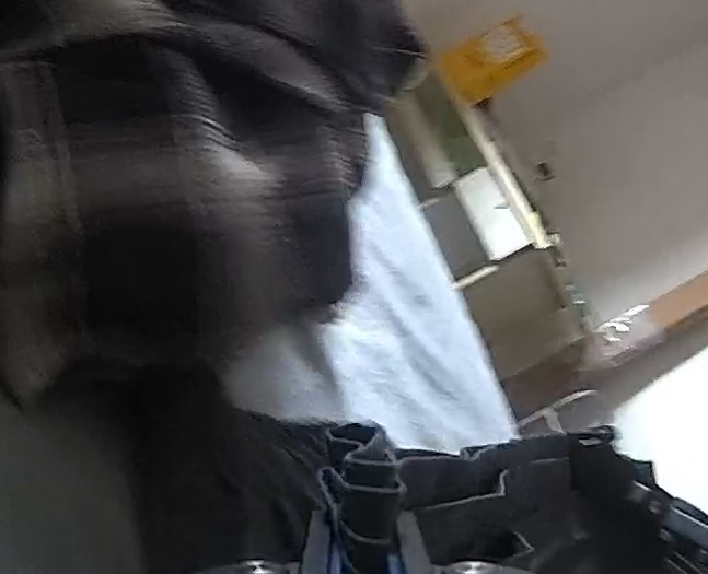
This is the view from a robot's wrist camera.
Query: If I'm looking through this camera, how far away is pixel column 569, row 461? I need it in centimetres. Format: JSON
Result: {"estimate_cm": 31.9}
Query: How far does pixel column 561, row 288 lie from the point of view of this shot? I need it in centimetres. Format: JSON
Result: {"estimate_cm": 202.0}
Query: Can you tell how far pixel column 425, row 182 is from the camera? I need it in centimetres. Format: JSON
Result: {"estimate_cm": 214.0}
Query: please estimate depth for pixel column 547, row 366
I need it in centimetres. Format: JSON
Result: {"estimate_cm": 210.3}
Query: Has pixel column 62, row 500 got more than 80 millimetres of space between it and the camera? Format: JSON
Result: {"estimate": true}
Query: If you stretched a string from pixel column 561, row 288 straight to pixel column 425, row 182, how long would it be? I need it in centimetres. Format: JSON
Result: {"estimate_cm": 45.0}
